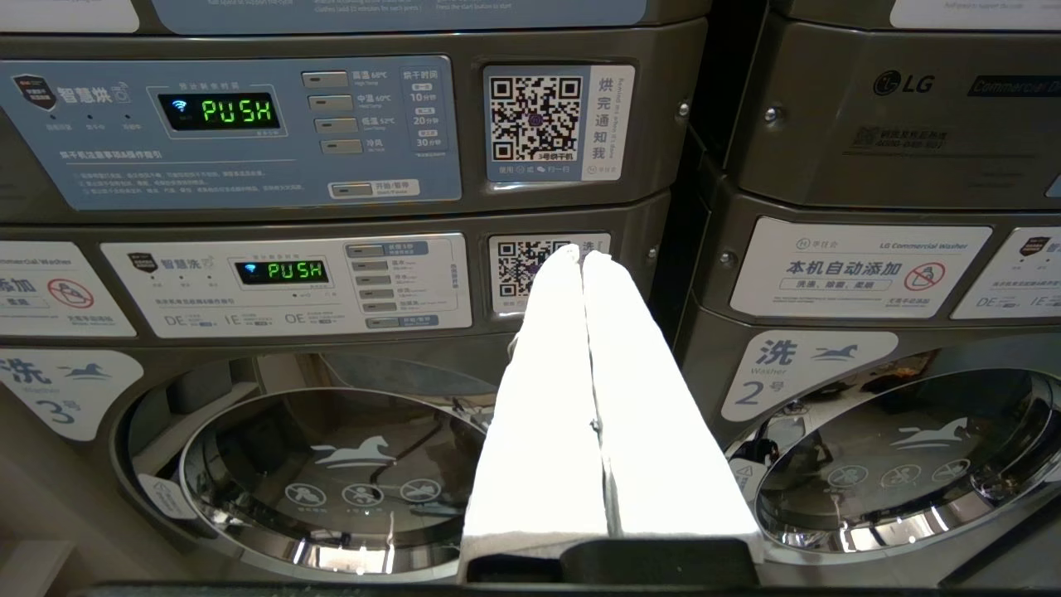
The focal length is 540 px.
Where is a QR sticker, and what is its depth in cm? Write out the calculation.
Pixel: (535, 102)
Endpoints: (491, 118), (581, 118)
Size in pixels = 581 − 491 = 90 px
True size ≈ 6.3 cm
Distance = focal length × true size ÷ size in pixels = 540 × 6.3 ÷ 90 = 37.8 cm
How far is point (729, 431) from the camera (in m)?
0.640
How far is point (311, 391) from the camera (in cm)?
59.5
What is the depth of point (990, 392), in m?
0.639
